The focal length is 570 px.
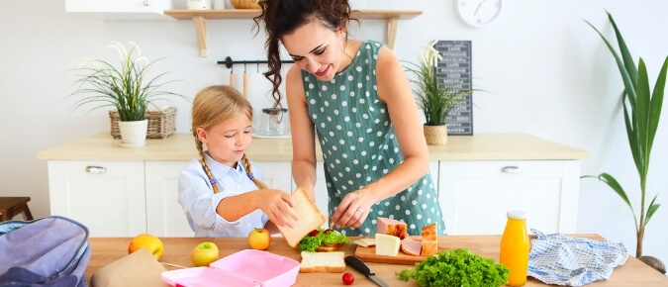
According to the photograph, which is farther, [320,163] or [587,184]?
[587,184]

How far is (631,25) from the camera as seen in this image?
10.4ft

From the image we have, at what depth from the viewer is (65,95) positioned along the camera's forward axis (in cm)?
317

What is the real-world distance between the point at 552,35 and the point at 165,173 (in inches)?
86.5

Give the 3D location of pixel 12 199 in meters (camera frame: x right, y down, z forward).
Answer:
(-1.74, 0.30, 3.09)

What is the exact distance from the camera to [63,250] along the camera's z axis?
3.89 feet

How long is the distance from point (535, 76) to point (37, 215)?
9.67 ft

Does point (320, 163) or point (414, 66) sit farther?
point (414, 66)

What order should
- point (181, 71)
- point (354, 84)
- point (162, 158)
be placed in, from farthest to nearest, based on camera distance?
point (181, 71) → point (162, 158) → point (354, 84)

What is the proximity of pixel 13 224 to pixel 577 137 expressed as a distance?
2.90 metres

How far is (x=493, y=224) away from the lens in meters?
2.75

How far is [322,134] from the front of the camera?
6.15ft

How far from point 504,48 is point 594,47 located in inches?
19.5

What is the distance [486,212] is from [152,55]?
1949mm

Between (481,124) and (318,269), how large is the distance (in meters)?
2.13

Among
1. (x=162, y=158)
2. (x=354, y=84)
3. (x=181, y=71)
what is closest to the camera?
(x=354, y=84)

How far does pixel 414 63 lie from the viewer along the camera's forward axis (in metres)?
3.17

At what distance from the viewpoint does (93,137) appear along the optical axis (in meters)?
3.02

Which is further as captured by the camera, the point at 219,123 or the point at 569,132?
the point at 569,132

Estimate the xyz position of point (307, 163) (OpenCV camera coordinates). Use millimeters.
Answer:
(-87, 66, 1868)

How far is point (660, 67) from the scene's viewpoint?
322 cm

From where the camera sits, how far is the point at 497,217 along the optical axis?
2730 millimetres

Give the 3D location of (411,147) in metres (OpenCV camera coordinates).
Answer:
(0.23, 0.01, 1.67)
